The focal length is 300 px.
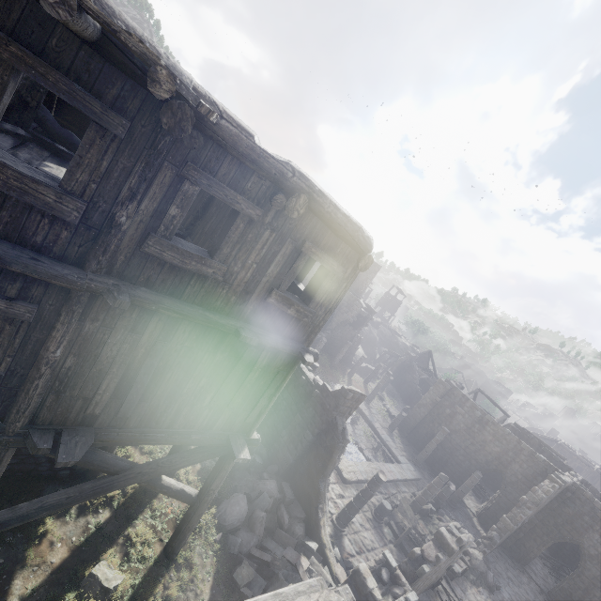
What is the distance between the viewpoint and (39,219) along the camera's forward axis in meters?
3.73

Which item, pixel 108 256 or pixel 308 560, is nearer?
pixel 108 256

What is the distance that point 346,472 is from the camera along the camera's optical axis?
56.6 ft

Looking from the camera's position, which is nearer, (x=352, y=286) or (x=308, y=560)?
(x=308, y=560)

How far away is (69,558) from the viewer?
272 inches

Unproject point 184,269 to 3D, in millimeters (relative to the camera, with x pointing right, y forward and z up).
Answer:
(-1856, 4809, 503)

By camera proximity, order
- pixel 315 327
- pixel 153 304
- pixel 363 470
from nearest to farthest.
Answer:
pixel 153 304
pixel 315 327
pixel 363 470

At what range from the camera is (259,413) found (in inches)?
296

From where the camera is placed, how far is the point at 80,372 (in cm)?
477

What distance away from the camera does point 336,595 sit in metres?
3.72

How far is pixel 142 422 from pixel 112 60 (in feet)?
18.7

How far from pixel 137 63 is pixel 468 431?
31.2m

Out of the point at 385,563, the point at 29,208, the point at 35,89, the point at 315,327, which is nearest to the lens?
the point at 29,208

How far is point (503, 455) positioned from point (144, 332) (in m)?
28.9

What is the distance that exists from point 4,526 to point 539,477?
96.5 feet

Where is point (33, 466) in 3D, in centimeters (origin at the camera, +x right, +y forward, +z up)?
(-669, 752, -415)

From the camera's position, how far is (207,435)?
22.7ft

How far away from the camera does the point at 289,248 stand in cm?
565

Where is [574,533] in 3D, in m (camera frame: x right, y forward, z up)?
(17.99, 19.75, -15.34)

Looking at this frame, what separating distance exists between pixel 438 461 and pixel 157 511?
25.5m

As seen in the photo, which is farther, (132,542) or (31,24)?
(132,542)

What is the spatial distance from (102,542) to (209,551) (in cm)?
312

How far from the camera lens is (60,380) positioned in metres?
4.68
